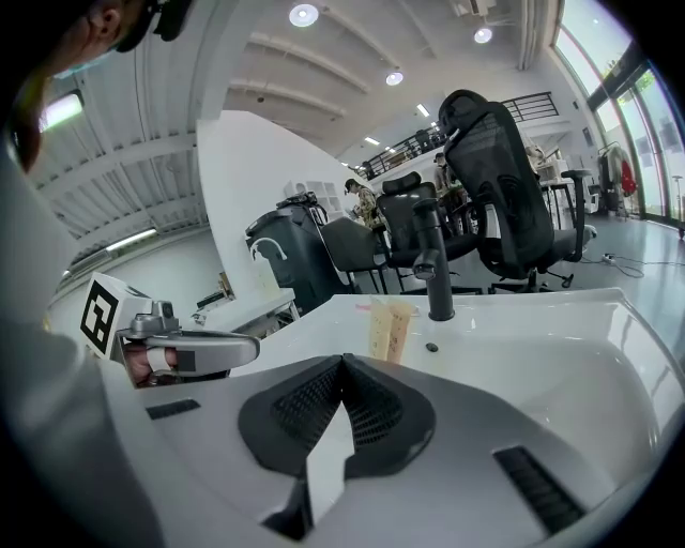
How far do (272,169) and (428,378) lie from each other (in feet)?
9.205

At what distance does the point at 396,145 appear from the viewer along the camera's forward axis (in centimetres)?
462.0

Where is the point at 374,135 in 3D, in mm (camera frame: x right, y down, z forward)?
(1091, -5018, 4714)

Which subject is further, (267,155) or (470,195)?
(267,155)

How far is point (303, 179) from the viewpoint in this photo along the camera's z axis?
98.22 inches

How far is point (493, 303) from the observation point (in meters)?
0.213

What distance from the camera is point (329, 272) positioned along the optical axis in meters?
1.312

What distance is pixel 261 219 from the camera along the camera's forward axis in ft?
3.523

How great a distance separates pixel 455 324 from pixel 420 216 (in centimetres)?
17.6

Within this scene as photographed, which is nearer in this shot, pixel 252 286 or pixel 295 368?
pixel 295 368

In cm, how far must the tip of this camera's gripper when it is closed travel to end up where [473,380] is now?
21.3

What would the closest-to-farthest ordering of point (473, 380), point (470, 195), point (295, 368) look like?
point (295, 368) → point (473, 380) → point (470, 195)

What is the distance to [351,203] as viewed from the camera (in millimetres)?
3314

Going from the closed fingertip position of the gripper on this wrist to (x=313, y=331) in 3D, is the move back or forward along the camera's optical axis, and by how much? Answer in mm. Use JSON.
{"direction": "forward", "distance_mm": 271}

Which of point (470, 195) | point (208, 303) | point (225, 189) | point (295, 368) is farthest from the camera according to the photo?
point (208, 303)

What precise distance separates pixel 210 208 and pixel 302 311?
118.9cm

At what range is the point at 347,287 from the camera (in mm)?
1439

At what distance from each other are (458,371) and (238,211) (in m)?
1.822

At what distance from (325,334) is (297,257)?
887 millimetres

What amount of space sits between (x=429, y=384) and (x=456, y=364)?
7.59 inches

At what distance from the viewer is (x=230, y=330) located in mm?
596

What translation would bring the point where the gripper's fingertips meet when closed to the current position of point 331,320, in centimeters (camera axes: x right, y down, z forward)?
(-2.5, 6.3, 29.2)

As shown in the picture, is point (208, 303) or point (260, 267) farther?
point (208, 303)

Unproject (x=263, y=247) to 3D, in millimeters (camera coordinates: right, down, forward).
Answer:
(-636, -214, 1202)

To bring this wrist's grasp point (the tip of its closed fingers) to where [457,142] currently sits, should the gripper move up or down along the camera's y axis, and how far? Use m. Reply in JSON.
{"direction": "up", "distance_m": 0.653}

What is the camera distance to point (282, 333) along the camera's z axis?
39.5 centimetres

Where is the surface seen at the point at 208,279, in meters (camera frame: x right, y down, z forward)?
(-3.342, 0.129, 3.306)
